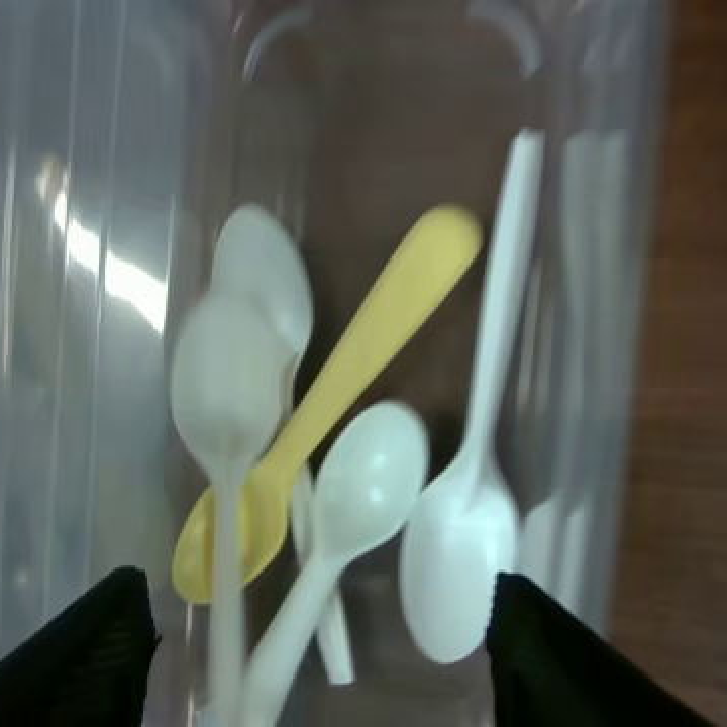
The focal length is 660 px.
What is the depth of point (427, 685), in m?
0.221
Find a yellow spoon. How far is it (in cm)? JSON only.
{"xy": [439, 249], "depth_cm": 20.9}
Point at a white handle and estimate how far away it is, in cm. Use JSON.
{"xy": [520, 190], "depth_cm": 20.9}
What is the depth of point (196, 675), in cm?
24.6
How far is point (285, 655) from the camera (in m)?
0.224
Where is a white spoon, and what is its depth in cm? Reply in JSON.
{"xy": [376, 461], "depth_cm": 21.2}
